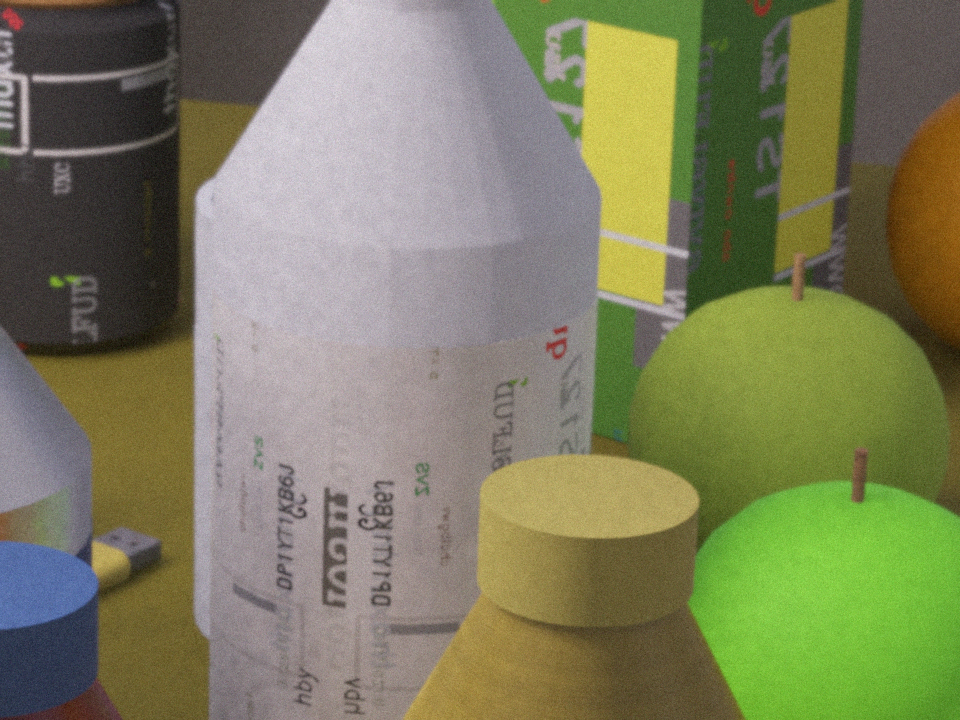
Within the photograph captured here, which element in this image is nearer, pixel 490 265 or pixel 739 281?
pixel 490 265

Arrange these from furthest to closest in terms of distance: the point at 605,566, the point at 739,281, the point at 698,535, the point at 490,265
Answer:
1. the point at 739,281
2. the point at 698,535
3. the point at 490,265
4. the point at 605,566

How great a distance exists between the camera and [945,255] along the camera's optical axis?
85.2 centimetres

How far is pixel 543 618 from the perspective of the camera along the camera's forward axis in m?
0.454

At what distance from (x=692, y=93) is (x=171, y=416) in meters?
0.154

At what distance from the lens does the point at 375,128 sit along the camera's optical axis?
22.43 inches

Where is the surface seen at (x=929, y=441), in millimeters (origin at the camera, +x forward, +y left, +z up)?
(720, -96, -17)

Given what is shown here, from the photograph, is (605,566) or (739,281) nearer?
(605,566)

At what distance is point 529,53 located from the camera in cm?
81.0

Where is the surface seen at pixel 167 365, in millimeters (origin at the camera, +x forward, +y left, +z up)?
(864, 80, -1)

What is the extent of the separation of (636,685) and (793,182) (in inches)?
15.20

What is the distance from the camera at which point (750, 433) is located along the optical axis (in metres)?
0.707

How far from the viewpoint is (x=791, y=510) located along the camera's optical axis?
62.7cm

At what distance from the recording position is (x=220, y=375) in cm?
59.6

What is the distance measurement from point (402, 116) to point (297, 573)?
0.274 ft

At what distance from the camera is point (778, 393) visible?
708 millimetres

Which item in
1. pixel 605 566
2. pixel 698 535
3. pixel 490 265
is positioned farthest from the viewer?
pixel 698 535

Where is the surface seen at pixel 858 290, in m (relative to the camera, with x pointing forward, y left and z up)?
(0.939, -0.105, 0.019)

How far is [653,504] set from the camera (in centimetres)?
46.0

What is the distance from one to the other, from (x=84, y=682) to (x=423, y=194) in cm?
13.6

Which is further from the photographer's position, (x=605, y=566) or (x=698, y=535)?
(x=698, y=535)

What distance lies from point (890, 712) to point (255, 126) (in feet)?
0.507

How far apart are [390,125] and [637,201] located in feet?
0.779
